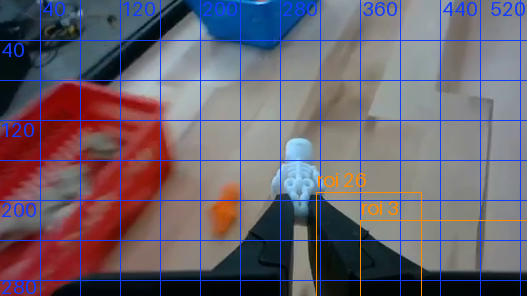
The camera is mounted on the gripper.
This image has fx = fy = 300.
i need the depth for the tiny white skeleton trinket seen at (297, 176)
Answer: 10.6 cm
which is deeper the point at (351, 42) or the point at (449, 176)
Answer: the point at (351, 42)
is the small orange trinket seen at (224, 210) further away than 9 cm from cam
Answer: yes
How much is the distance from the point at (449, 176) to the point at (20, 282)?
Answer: 25.2 cm
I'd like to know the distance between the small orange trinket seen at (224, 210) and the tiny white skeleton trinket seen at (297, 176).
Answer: 10.2 cm
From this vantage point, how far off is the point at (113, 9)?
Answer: 259.0 cm
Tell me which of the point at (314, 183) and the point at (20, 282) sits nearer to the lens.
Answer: the point at (314, 183)
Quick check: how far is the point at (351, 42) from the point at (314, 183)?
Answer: 24.9 cm
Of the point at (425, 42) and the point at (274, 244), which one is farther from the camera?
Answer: the point at (425, 42)
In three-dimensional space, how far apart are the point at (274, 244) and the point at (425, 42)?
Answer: 29.9 cm
